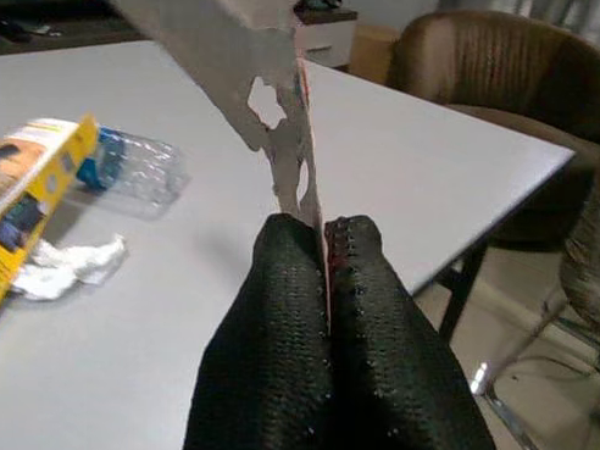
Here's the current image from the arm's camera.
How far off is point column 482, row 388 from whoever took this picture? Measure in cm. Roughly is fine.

121

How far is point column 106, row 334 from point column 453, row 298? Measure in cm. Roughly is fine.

61

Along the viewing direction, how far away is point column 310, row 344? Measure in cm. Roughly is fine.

6

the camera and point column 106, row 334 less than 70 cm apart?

Yep

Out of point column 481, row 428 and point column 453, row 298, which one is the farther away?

point column 453, row 298

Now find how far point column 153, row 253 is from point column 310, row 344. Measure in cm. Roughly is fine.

32

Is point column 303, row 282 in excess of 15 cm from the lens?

Nope

